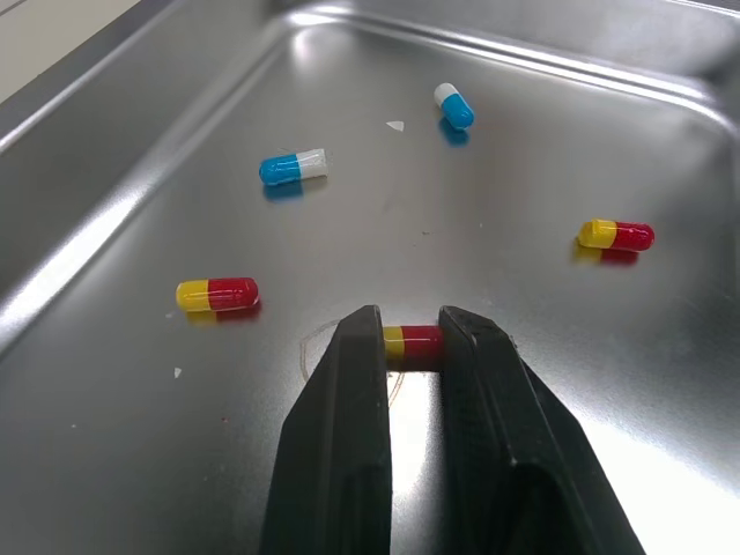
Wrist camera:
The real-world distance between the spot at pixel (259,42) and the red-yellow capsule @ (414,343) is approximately 4.8in.
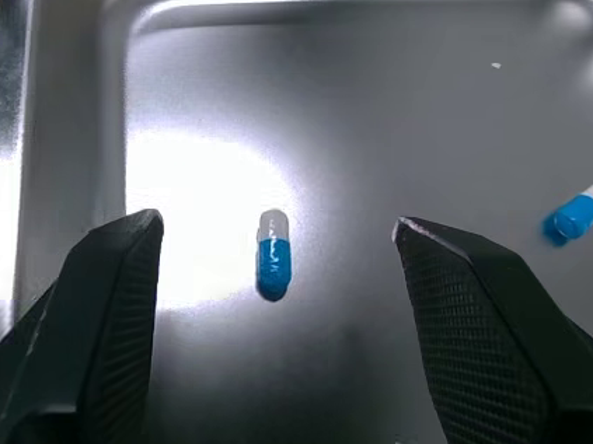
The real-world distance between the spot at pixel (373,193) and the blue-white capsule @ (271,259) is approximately 1.3in.
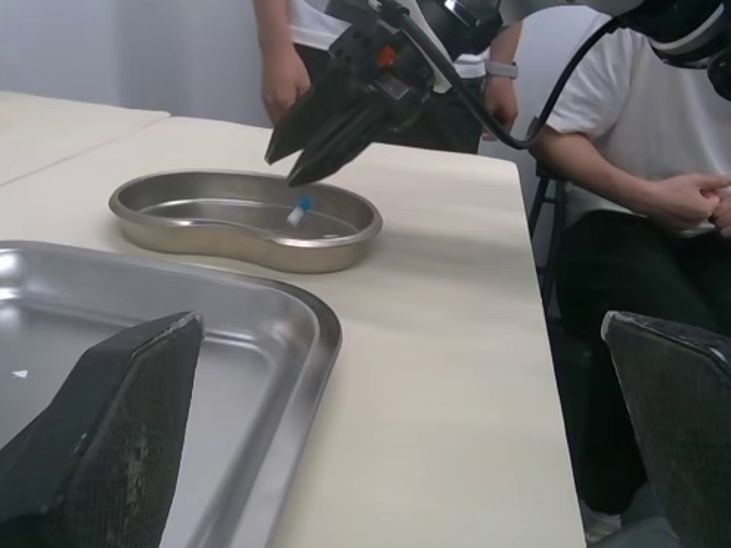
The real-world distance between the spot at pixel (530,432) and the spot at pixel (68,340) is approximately 8.2in.
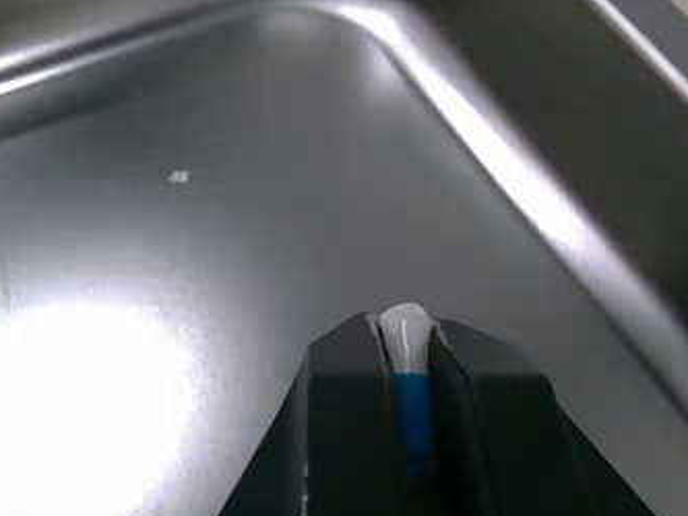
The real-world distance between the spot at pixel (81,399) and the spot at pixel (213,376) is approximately 0.7in.
